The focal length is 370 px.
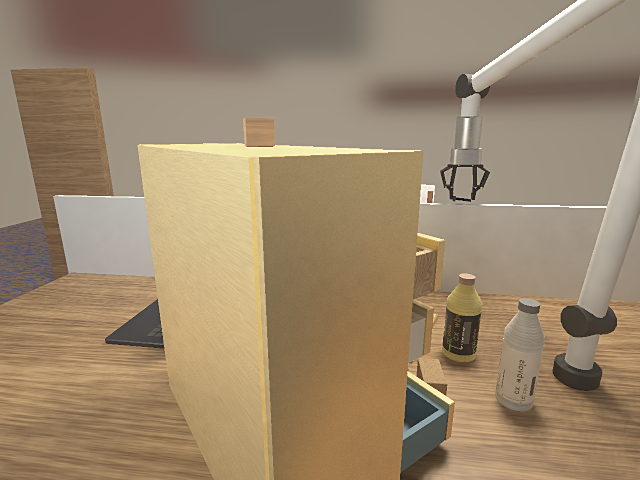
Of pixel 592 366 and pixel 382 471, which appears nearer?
pixel 382 471

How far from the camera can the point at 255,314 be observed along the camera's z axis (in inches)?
10.97

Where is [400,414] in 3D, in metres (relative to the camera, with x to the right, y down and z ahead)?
(0.087, 0.189, 0.401)

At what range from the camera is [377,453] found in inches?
15.46

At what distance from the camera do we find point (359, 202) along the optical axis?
0.981 ft

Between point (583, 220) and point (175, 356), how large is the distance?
1.026 metres

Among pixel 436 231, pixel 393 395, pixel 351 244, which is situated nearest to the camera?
pixel 351 244

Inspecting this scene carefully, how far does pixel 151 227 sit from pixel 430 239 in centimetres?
41.5

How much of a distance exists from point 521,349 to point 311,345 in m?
0.437

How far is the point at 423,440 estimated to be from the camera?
49.6 centimetres

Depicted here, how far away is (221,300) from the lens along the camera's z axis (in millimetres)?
342

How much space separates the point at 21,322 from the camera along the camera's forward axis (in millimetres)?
904

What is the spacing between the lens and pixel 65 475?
49.7 cm

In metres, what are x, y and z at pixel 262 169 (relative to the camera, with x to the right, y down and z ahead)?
(-0.038, -0.046, 0.244)

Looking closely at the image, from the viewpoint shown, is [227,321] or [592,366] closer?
[227,321]

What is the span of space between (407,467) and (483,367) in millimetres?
318

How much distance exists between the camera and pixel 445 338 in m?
0.758

